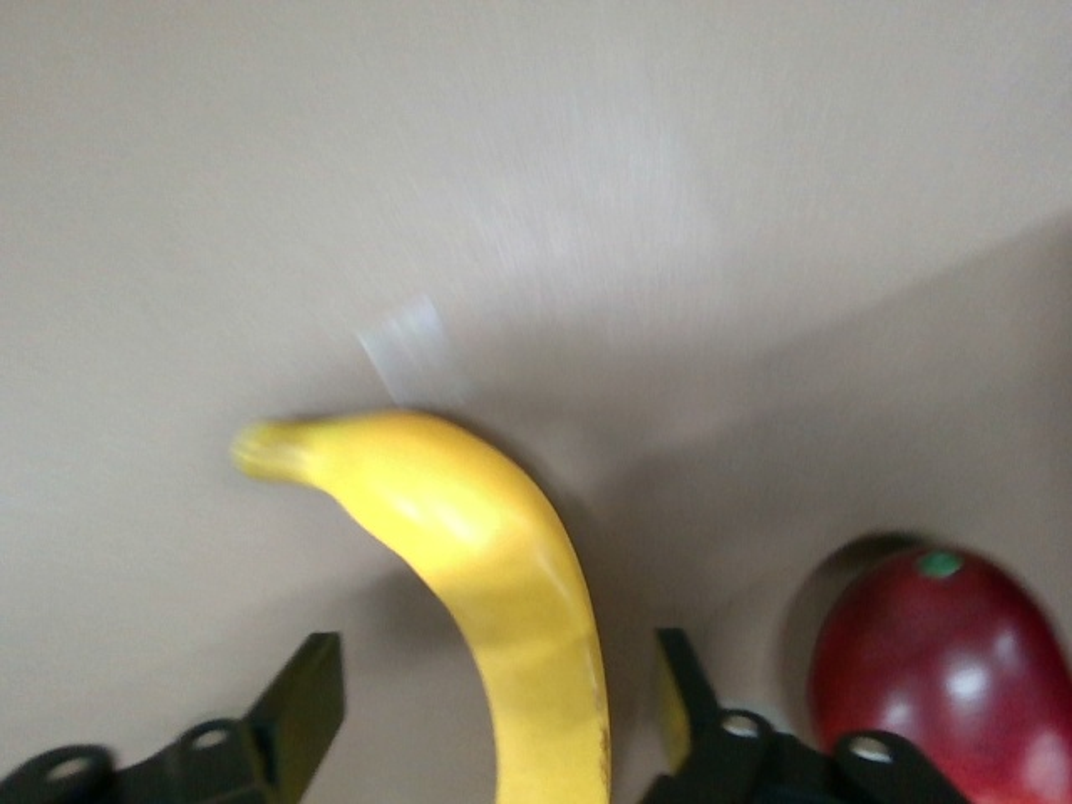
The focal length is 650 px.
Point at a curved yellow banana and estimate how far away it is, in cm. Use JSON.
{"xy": [422, 484], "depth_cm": 16.4}
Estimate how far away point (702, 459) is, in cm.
19.0
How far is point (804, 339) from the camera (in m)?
0.184
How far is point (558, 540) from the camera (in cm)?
17.0
